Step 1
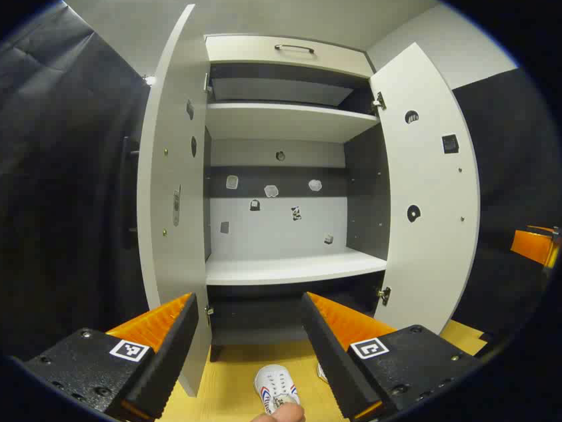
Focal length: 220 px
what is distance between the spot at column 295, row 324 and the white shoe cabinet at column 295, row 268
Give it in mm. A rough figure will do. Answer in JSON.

{"estimate_mm": 208}

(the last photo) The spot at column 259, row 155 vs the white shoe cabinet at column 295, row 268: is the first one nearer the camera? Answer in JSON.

{"estimate": false}

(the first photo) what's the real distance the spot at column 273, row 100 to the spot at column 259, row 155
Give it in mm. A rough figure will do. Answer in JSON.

{"estimate_mm": 221}

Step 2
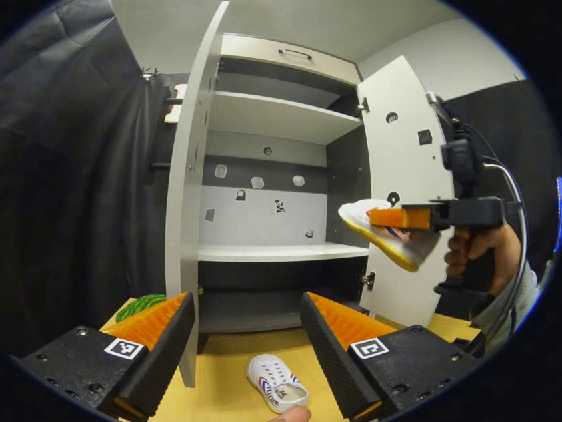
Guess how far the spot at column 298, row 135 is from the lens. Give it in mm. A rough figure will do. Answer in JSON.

{"estimate_mm": 711}

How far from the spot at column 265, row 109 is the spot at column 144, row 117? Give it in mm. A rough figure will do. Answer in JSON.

{"estimate_mm": 731}

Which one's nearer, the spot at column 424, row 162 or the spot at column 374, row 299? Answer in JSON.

{"estimate": "spot at column 424, row 162"}

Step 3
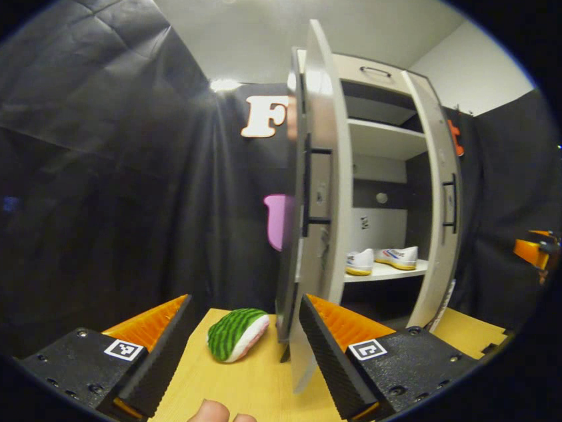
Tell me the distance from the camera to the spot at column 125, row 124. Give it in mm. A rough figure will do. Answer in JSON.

{"estimate_mm": 359}

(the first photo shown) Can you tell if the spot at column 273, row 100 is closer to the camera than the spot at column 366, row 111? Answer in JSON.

{"estimate": false}

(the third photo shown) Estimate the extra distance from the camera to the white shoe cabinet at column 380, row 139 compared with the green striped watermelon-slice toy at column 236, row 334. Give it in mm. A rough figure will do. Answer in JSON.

{"estimate_mm": 84}

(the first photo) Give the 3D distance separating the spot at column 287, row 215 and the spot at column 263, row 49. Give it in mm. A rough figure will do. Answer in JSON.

{"estimate_mm": 566}

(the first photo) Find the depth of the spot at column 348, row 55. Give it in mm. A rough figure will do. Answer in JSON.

{"estimate_mm": 435}

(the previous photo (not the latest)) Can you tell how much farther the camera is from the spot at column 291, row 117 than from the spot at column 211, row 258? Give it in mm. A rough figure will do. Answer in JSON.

{"estimate_mm": 167}

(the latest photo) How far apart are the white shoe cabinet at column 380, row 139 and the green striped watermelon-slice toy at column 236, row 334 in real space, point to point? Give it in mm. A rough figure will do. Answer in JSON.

{"estimate_mm": 756}

